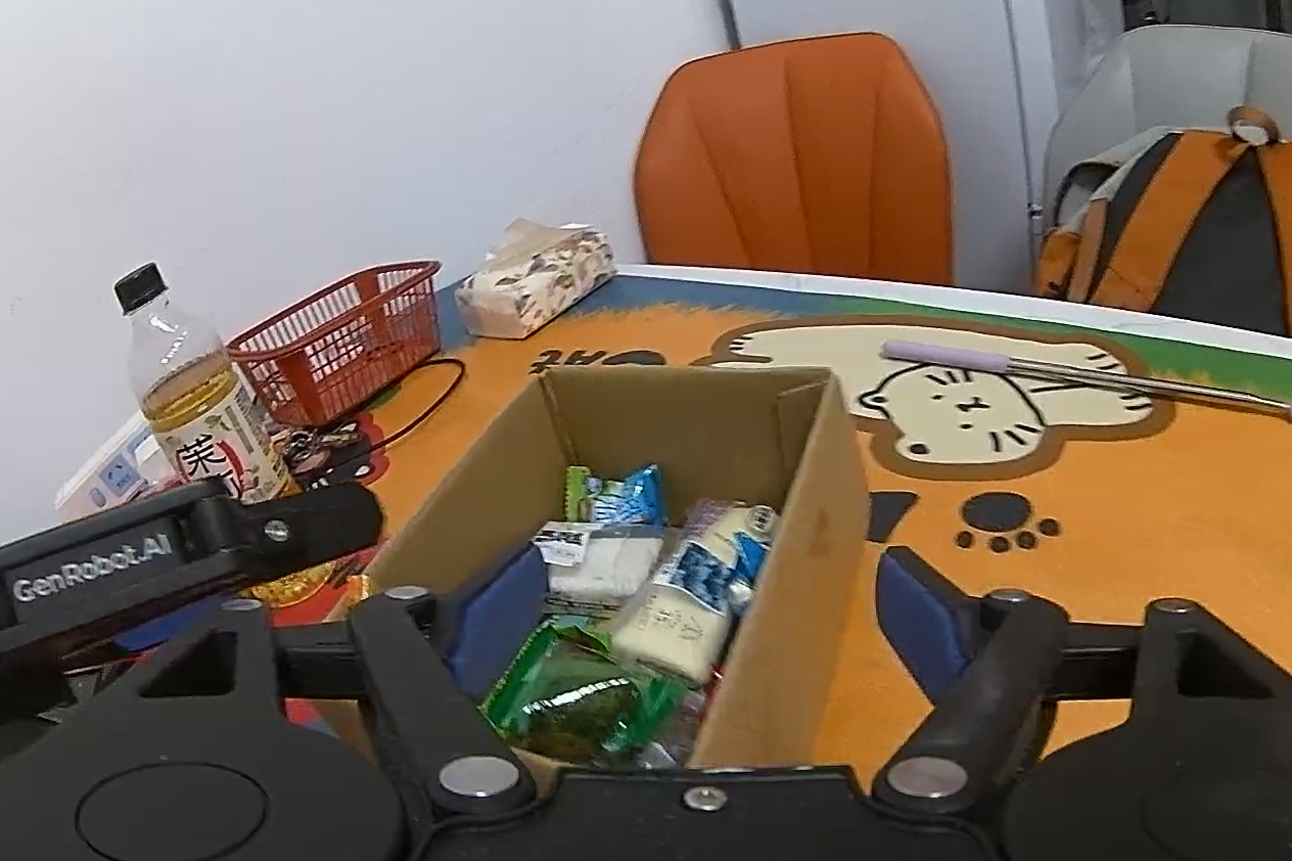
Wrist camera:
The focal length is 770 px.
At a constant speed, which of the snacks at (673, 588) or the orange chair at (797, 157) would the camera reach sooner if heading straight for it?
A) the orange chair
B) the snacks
B
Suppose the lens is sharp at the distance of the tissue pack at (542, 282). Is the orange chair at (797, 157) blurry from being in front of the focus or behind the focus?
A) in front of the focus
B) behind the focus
B
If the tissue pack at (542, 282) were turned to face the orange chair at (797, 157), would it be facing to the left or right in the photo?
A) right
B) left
A
